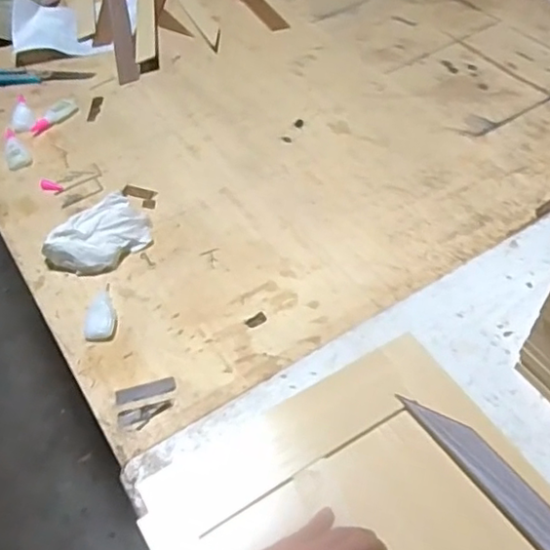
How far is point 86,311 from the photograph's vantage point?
862 millimetres

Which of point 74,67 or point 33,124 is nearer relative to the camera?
point 33,124

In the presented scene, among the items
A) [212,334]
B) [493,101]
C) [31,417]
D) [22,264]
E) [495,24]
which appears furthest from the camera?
[31,417]

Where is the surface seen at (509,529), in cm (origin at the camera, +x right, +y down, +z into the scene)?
(23.5, 25.5, 61.1)

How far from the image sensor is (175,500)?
26.42 inches

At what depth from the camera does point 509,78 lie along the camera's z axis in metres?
1.11

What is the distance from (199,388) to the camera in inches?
30.89

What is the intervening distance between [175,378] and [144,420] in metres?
0.07

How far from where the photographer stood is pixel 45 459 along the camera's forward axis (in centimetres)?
163.5

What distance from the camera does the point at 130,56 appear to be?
4.138 ft

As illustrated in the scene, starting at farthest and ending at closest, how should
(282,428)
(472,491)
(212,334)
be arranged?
(212,334) → (282,428) → (472,491)

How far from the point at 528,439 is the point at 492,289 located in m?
0.23

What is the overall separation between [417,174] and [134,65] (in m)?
0.63

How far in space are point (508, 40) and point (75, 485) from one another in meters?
1.45

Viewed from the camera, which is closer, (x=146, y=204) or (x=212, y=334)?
(x=212, y=334)

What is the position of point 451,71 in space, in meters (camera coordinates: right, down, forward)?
(0.328, -0.379, 1.152)

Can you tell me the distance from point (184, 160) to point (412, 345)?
0.54 metres

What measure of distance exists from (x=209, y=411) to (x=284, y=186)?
1.374ft

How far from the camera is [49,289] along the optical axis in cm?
90.2

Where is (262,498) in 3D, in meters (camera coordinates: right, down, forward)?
(-0.014, 0.250, 0.669)

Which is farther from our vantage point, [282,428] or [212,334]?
[212,334]

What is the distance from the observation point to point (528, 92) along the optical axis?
1.10 m

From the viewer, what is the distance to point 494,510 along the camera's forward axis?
0.62 meters
